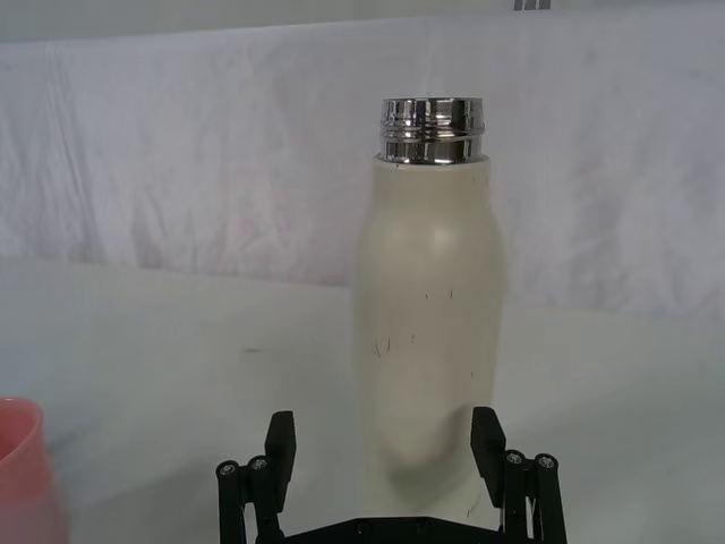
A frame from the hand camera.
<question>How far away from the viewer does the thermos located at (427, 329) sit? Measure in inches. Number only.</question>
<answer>6.6</answer>
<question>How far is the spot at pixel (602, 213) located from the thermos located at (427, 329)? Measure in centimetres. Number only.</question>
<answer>44.7</answer>
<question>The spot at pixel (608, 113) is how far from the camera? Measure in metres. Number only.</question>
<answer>0.484</answer>
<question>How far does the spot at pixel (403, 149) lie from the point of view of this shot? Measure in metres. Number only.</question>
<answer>0.162</answer>
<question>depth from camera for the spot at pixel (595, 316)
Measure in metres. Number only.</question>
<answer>0.495</answer>
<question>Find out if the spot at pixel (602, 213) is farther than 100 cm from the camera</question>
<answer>No.</answer>
